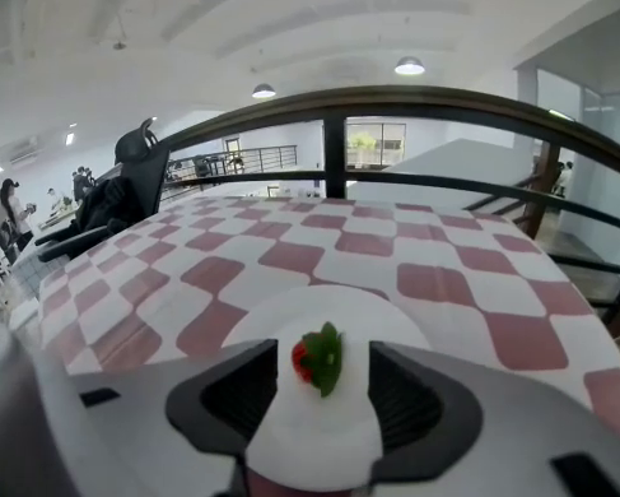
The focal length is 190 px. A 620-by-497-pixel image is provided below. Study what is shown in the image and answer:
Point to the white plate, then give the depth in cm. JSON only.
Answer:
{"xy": [332, 303], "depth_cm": 17.1}

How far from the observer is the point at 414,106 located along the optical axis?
357 mm

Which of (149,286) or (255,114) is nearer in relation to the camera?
(149,286)

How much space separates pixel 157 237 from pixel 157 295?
0.780 feet

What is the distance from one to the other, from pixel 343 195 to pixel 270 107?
13.77 inches

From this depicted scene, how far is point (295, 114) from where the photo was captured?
0.481 meters

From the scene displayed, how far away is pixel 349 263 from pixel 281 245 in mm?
110

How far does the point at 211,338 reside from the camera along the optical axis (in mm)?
152

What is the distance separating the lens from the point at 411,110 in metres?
0.366

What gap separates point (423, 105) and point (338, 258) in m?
0.433

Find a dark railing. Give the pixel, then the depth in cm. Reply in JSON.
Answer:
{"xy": [332, 107], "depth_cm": 43.6}

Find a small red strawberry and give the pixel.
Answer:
(316, 357)

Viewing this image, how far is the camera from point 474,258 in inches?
8.38

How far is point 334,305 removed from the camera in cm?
16.9

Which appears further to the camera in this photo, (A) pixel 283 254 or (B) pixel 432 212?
(B) pixel 432 212

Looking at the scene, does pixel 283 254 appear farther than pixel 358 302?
Yes

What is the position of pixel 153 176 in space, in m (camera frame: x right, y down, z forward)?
(-0.661, -0.295, 0.659)

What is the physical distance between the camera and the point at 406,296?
6.90 inches

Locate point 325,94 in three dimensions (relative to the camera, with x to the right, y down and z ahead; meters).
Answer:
(0.035, -0.404, 0.422)

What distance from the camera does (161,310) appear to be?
0.182 metres
